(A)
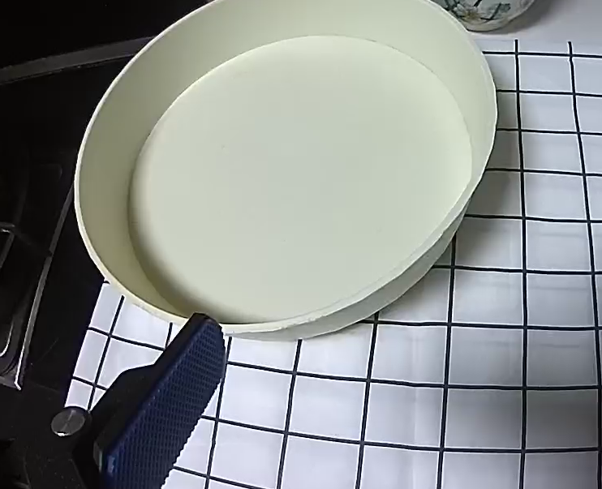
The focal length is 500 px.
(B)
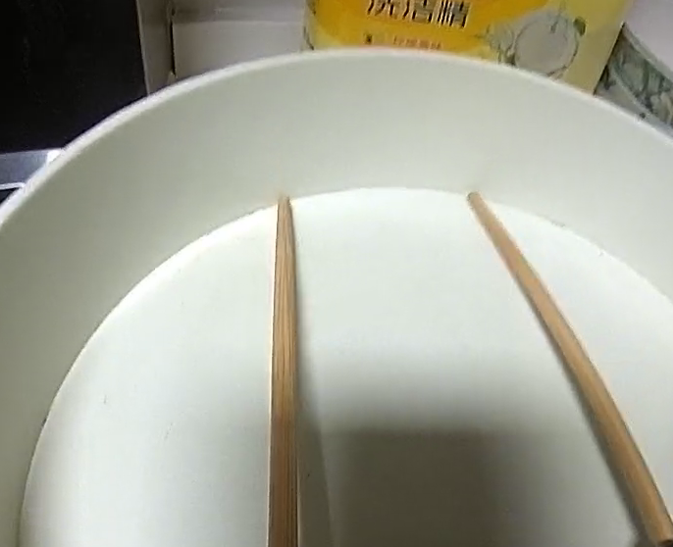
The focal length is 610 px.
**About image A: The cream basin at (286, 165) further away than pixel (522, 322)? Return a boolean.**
true

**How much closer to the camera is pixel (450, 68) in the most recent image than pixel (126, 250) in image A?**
13.9 cm

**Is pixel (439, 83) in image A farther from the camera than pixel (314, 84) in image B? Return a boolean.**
true

